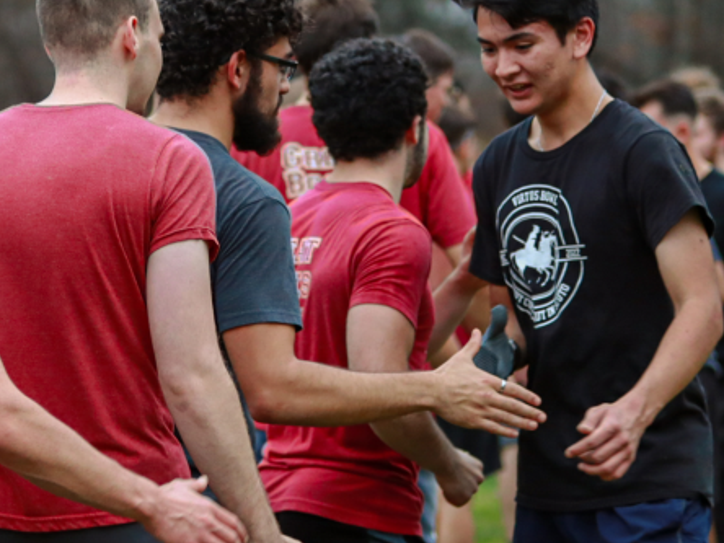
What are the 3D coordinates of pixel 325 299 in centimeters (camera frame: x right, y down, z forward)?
(-10, 7, 380)

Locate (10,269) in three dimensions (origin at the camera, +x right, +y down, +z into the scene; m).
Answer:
(-0.74, 0.00, 2.99)

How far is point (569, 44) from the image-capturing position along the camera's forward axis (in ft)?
11.8

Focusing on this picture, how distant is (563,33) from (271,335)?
113 cm

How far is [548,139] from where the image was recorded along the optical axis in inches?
147

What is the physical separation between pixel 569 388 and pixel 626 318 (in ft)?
0.78

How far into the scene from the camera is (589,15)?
12.0 ft

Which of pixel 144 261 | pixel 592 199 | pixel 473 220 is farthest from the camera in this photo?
pixel 473 220

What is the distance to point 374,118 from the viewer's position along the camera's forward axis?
3.85m

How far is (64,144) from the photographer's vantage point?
9.83ft

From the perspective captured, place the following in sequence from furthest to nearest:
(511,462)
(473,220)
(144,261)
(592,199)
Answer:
(511,462), (473,220), (592,199), (144,261)

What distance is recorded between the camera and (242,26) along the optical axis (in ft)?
11.2

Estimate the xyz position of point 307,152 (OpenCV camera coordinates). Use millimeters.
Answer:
(-210, -458, 5424)

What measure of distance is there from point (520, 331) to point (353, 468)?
0.58 metres

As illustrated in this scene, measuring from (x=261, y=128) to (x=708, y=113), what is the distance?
3783mm

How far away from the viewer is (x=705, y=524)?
360cm

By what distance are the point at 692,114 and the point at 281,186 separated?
71.4 inches

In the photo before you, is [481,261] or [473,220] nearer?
[481,261]

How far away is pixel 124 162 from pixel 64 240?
0.21m

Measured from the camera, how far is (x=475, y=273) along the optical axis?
12.9 feet

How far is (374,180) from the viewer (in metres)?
3.89

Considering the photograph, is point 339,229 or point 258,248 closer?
point 258,248

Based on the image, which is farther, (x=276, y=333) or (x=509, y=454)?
(x=509, y=454)
